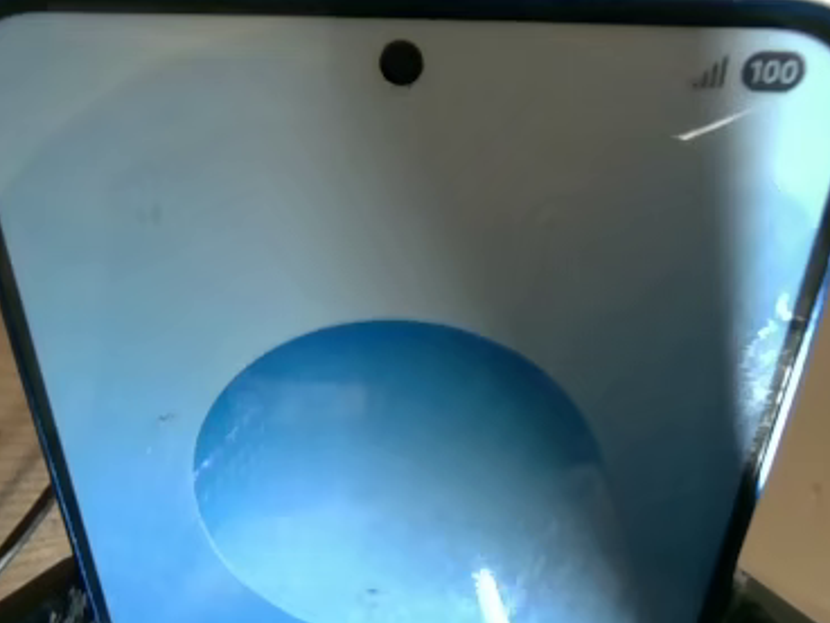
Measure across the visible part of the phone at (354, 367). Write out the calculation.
True size ≈ 7.3 cm
Endpoints: (21, 367), (799, 367)
Size in pixels = 799 - 21 = 778 px
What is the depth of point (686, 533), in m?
0.075
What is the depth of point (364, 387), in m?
0.069
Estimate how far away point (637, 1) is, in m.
0.054
